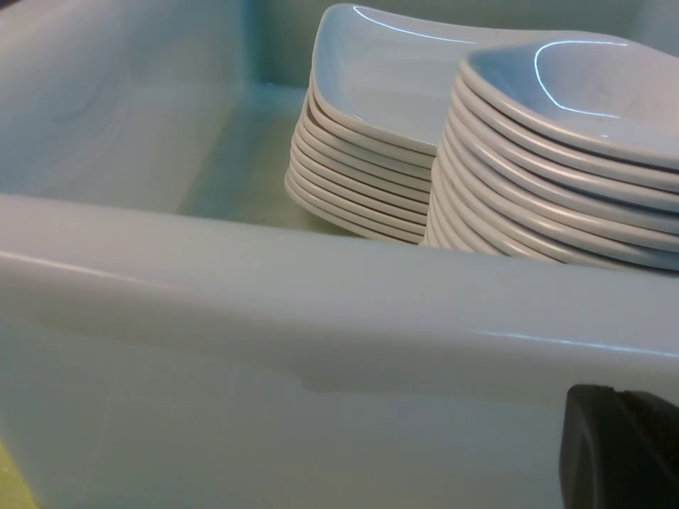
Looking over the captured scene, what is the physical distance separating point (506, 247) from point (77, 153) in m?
0.194

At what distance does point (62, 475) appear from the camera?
0.219m

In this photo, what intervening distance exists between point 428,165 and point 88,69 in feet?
0.537

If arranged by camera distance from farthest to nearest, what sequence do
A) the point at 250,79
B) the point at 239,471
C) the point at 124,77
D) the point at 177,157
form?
the point at 250,79 → the point at 177,157 → the point at 124,77 → the point at 239,471

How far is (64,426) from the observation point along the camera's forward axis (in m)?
0.195

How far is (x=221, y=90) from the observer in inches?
20.46

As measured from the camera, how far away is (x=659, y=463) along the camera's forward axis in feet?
0.274

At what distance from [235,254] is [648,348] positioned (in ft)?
0.270

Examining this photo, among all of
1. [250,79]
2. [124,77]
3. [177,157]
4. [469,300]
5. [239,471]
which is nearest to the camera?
[469,300]

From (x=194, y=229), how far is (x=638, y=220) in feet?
0.416

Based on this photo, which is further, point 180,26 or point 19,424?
point 180,26

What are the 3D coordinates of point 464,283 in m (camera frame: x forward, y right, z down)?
(0.129, 0.025, 0.006)

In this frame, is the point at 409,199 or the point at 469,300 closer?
the point at 469,300

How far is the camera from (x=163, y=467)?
20.1 centimetres

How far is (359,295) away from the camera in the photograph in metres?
0.126

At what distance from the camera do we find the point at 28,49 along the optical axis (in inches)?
9.77

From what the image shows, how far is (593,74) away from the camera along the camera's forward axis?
281 millimetres

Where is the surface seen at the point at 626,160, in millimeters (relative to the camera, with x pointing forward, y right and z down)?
(179, 82, -27)

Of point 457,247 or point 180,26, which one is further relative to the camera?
point 180,26

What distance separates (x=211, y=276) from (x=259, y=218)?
0.999 feet

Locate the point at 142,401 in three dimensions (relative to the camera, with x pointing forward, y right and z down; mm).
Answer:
(176, -53, 40)

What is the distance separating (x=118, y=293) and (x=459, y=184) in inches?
5.25

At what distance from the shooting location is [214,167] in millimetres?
484
